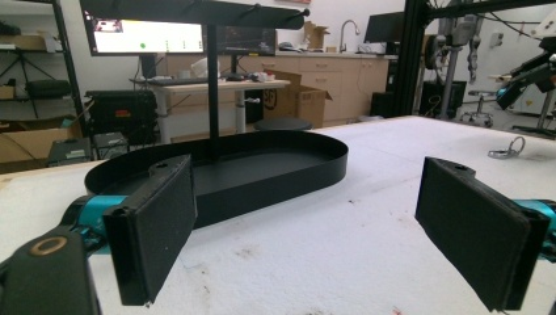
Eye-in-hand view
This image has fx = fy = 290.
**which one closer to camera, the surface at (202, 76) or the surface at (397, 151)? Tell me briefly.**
the surface at (397, 151)

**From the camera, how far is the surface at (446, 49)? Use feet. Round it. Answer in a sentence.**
It's roughly 10 feet from the lens.

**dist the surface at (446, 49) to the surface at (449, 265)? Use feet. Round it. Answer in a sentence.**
I get 12 feet.

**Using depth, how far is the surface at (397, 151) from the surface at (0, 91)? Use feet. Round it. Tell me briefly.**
Roughly 10 feet in a straight line.

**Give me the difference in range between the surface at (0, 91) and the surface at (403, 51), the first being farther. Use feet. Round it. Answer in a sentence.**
That's about 3 feet.

